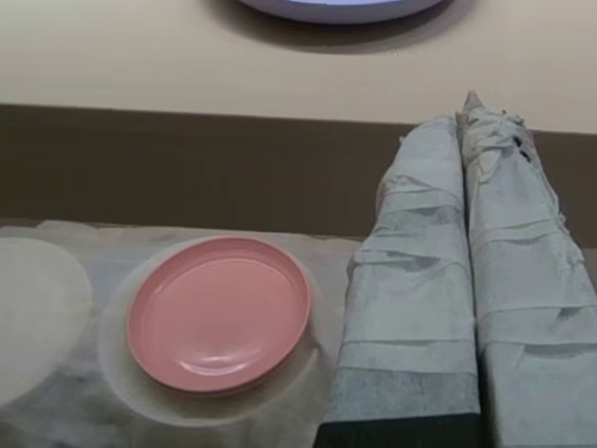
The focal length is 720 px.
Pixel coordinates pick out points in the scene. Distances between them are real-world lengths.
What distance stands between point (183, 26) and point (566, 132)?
0.794ft

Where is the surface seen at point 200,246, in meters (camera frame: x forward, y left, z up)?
(0.834, 0.107, -0.023)

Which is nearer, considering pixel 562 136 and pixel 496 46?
pixel 562 136

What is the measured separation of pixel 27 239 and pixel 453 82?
64.5cm

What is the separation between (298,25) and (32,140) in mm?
167

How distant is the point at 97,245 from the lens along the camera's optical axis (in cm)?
89.3

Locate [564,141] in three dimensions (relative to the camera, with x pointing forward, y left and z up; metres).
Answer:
(0.366, -0.142, 0.044)

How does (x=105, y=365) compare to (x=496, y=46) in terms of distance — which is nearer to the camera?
(x=496, y=46)

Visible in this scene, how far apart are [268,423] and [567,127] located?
0.470 metres

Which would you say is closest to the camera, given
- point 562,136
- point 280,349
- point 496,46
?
point 562,136

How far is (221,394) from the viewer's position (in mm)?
735

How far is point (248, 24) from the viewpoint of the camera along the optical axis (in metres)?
0.451

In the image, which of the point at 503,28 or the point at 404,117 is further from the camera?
the point at 503,28

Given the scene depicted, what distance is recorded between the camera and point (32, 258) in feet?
2.897

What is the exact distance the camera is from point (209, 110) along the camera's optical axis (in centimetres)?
38.9

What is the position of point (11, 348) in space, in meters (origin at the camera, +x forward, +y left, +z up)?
(0.803, 0.293, -0.126)

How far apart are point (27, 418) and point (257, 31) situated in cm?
49.7

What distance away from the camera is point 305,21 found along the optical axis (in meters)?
0.432

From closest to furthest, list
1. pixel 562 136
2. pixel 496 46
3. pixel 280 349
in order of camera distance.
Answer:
pixel 562 136, pixel 496 46, pixel 280 349

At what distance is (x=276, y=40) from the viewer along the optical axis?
1.427 ft

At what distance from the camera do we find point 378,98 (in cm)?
39.0

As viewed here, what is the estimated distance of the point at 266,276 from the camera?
0.816m

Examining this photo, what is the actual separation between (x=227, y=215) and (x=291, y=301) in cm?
35.8
